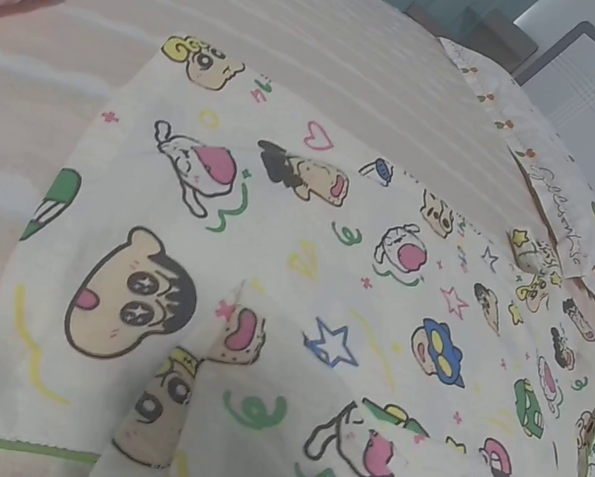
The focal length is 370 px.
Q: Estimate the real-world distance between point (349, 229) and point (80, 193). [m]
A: 0.142 m.
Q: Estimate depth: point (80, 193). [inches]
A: 4.8 in.
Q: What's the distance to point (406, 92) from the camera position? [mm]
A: 486 mm.
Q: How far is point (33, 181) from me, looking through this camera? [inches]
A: 4.6 in.
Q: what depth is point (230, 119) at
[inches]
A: 7.7 in.
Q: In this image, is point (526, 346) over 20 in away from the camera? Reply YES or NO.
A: NO.
